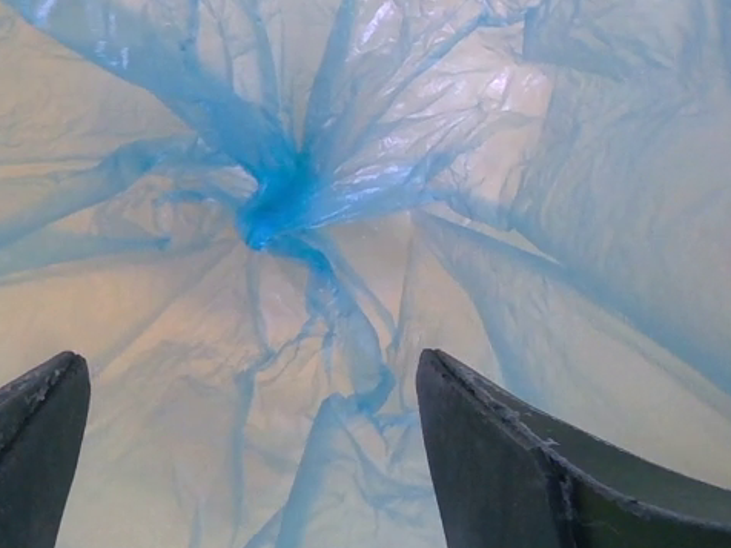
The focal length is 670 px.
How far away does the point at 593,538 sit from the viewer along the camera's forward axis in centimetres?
7.6

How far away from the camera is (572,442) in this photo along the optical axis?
0.326ft

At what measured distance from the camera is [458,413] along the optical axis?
123mm

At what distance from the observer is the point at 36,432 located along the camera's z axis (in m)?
0.106

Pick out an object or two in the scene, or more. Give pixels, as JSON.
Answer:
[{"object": "blue trash bag", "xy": [278, 203]}]

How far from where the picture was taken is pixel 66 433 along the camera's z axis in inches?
4.88

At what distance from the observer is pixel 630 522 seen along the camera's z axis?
0.069 metres

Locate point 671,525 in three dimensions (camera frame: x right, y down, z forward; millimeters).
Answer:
(27, 22, 63)

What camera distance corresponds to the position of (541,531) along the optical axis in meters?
0.088

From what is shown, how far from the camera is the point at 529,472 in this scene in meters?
0.092
